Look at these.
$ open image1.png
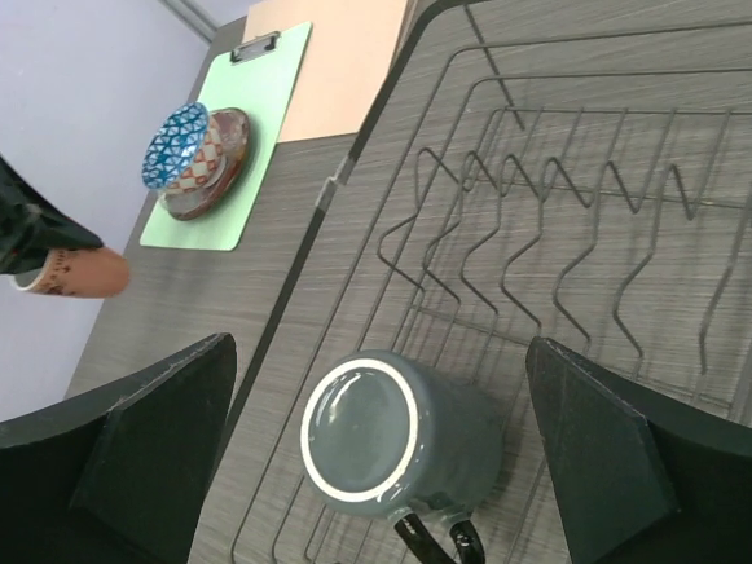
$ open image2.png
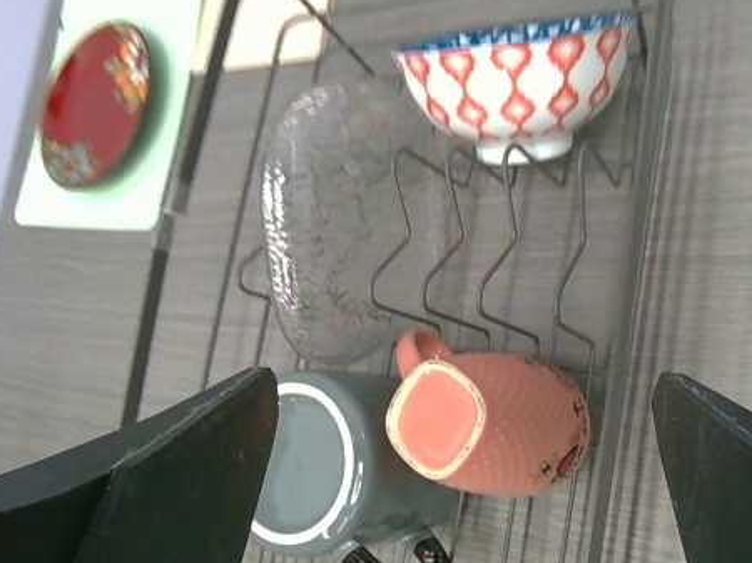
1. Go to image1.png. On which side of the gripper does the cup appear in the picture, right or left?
left
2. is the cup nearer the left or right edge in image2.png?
right
